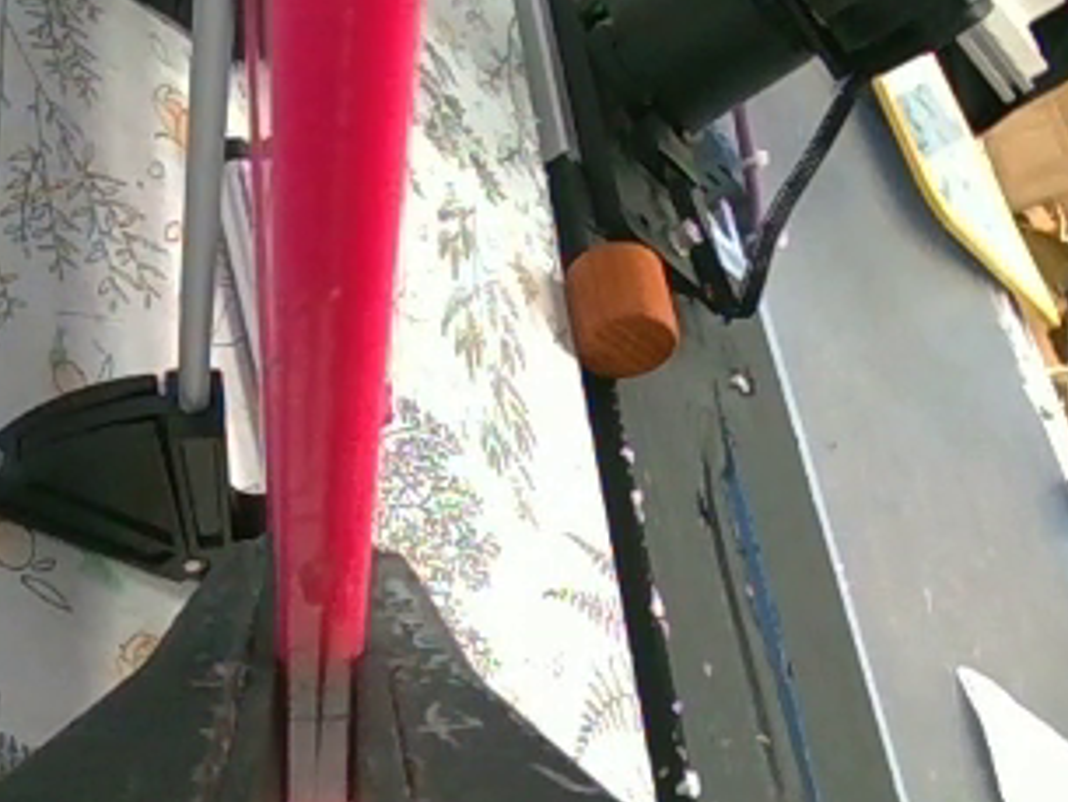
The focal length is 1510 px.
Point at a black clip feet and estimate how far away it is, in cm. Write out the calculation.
Pixel: (106, 481)
Endpoints: (119, 562), (129, 380)
Apparent size = √((129 - 119)² + (562 - 380)²) = 182 px
Physical size ≈ 3.0 cm
Depth = focal length × physical size / apparent size = 1510 × 3.0 / 182 = 24.9 cm
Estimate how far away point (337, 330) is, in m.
0.079
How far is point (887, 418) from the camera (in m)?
0.647
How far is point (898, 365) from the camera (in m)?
0.701
